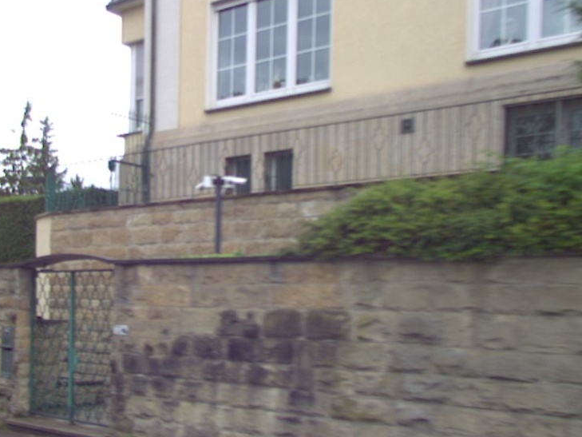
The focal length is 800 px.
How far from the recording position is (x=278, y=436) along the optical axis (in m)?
8.86

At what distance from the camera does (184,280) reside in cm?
986

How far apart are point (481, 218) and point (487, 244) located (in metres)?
0.25

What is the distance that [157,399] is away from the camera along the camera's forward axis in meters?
9.83

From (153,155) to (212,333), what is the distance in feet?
25.7

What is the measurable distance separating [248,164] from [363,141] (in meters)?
2.69

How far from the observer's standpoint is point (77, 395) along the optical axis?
435 inches

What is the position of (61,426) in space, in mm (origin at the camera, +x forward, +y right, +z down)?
(10940, -3290, 2893)

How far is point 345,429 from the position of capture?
839 centimetres

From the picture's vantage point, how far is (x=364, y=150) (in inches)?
553

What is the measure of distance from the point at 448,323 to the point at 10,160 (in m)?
38.8

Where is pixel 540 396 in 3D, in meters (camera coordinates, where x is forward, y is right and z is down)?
(7.46, 2.22, 1.58)

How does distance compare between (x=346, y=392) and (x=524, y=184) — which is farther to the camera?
(x=346, y=392)

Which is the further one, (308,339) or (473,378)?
(308,339)

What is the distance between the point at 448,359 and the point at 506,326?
25.1 inches

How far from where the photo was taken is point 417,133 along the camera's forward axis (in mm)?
13575

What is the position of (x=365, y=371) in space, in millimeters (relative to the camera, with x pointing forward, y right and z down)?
(8413, 761, 1552)

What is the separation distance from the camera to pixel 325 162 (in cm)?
1439

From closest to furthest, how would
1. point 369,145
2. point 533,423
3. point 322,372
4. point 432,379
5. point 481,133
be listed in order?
point 533,423
point 432,379
point 322,372
point 481,133
point 369,145

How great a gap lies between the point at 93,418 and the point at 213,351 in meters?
3.16

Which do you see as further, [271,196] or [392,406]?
[271,196]

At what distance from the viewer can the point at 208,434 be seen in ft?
30.7

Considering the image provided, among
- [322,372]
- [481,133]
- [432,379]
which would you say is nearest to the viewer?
[432,379]
